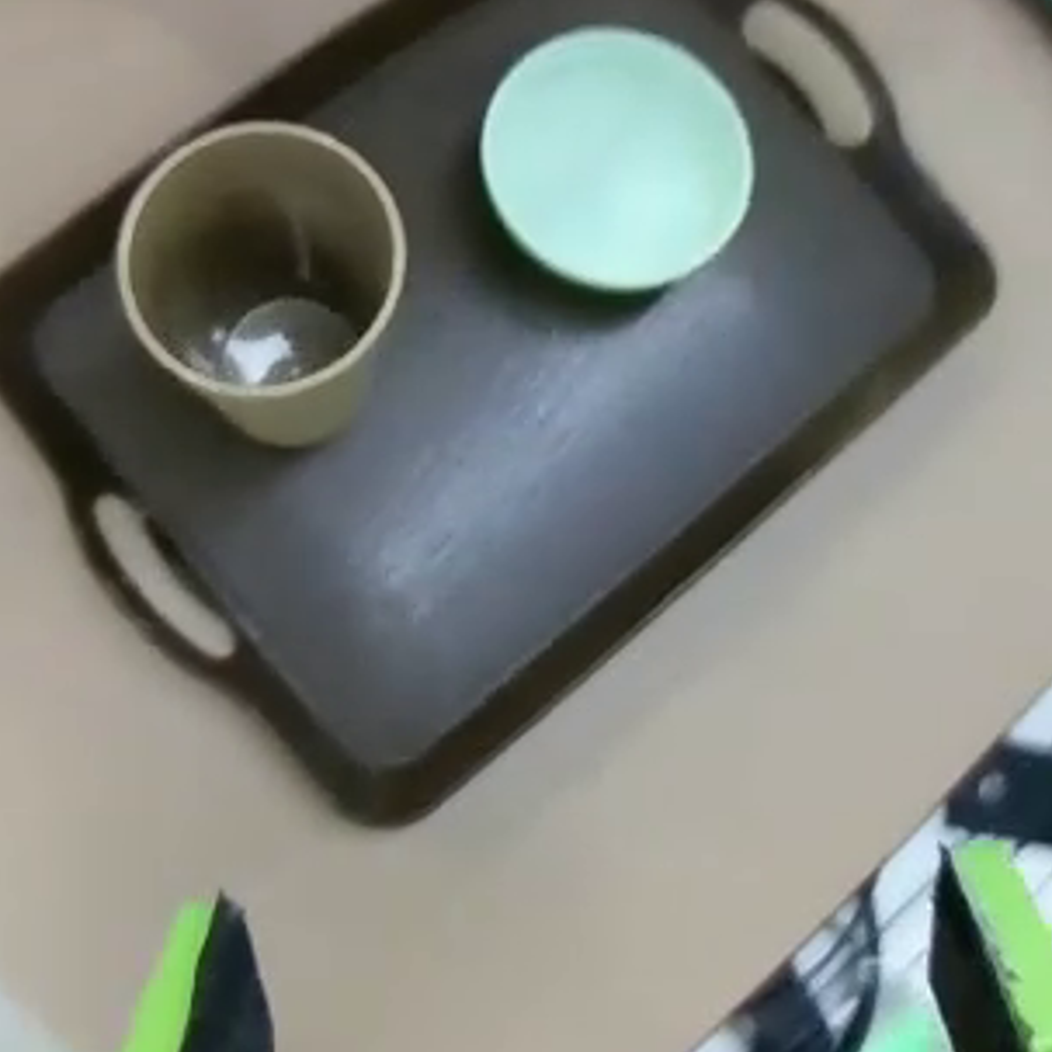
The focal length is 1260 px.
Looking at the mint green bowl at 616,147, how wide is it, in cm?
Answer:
11 centimetres.
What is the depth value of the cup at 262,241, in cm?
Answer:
46 centimetres.
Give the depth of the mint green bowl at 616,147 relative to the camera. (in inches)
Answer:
20 inches.
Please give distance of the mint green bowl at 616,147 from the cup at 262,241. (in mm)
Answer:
155 millimetres.
